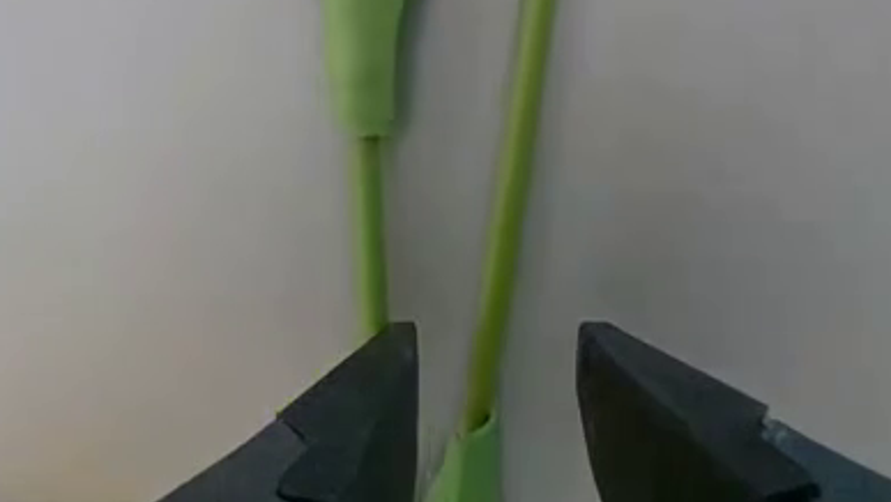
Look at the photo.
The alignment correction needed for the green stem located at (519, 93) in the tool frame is 0.1 in right and 1.5 in up.
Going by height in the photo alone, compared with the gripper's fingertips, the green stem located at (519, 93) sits higher.
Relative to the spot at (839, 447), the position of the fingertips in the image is higher.
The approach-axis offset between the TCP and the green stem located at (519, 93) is 0.5 in.
